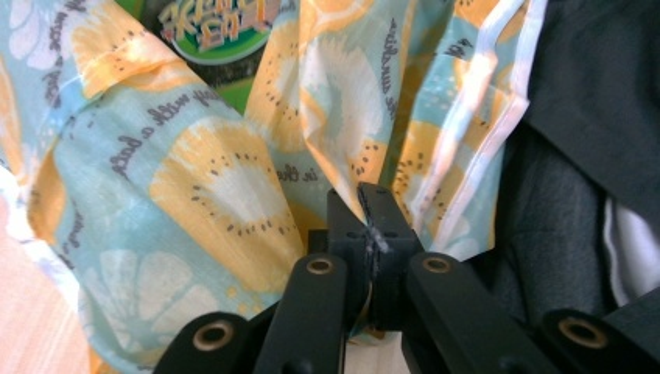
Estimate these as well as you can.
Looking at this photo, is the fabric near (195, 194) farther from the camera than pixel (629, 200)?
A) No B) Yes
A
